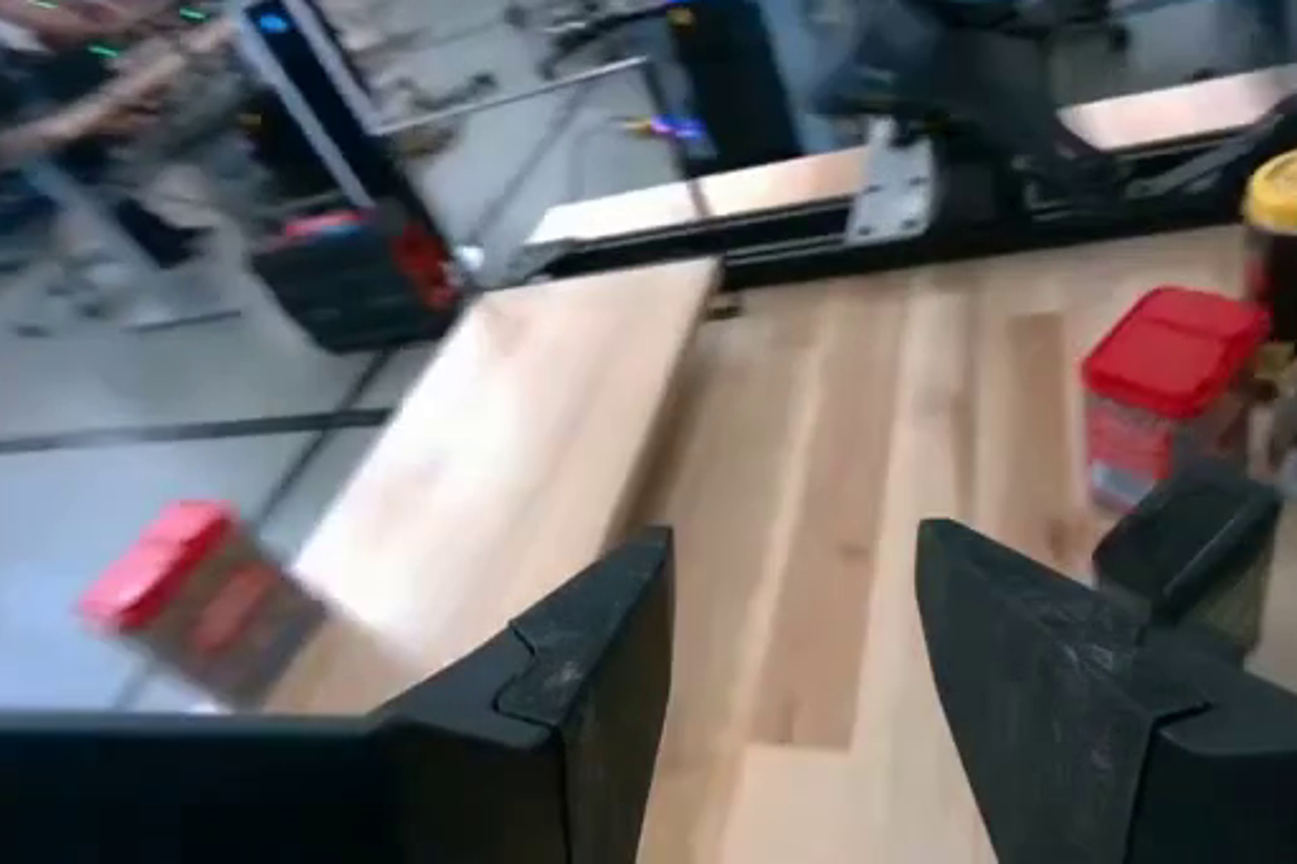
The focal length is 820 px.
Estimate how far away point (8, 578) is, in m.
2.263
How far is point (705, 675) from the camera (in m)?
0.373
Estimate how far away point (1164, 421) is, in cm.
30.0
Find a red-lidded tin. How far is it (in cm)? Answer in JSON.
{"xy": [1166, 371], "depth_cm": 30.2}
